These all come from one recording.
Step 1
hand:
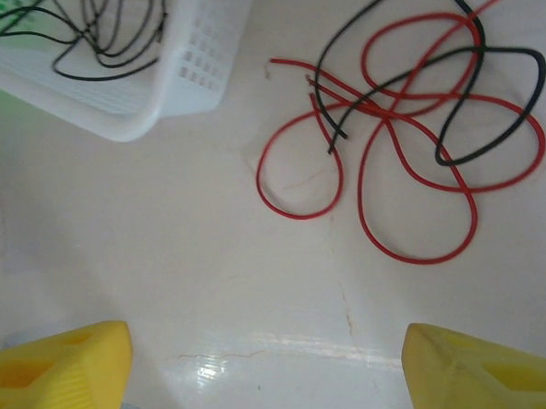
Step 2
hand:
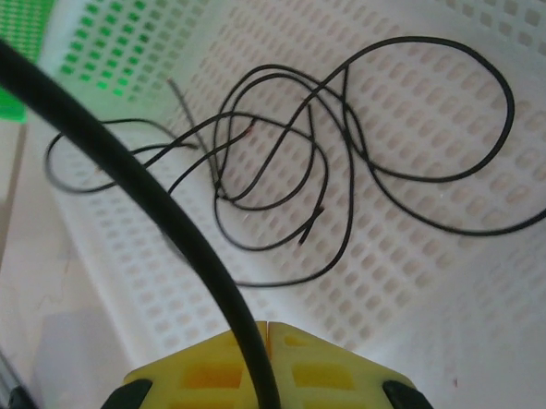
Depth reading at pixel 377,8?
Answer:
Maybe 22.6 centimetres.
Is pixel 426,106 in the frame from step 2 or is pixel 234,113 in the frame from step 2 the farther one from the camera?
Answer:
Probably pixel 234,113 in the frame from step 2.
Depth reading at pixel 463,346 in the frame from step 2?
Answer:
I'd say 19.4 centimetres.
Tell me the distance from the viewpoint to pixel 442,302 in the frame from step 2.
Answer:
19.8 centimetres, roughly.
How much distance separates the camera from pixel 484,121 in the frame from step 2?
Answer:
About 18.9 centimetres from the camera.
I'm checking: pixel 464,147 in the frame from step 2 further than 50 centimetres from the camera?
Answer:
nope
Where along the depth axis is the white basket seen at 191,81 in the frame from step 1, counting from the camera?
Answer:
Depth: 23.3 centimetres.
